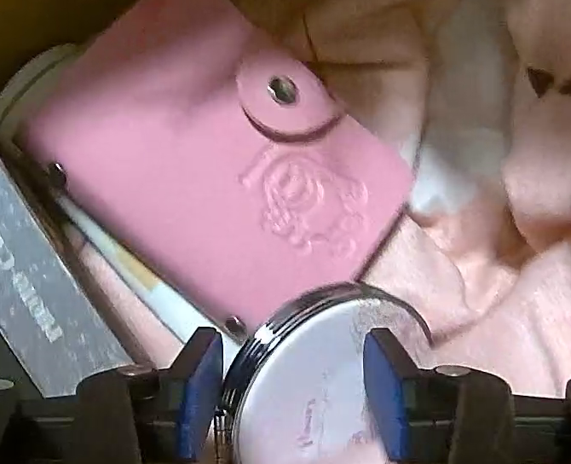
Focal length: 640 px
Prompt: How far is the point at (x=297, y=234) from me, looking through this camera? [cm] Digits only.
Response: 19.3

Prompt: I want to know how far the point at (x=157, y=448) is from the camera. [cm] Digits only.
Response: 10.2

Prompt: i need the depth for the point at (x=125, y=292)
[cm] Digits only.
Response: 19.3

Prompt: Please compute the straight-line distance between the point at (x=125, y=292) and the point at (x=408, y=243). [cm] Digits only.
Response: 9.4

